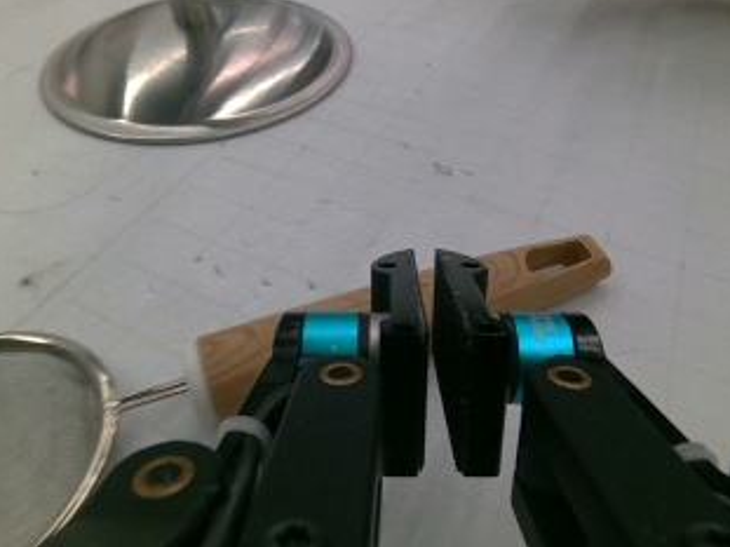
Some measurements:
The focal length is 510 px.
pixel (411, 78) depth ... 244 millimetres
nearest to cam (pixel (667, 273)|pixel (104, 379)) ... Pixel (104, 379)
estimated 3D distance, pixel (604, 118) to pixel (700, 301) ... 102 millimetres
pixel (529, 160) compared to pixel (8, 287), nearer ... Pixel (8, 287)
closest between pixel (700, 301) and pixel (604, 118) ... Pixel (700, 301)
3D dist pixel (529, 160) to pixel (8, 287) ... 188 millimetres
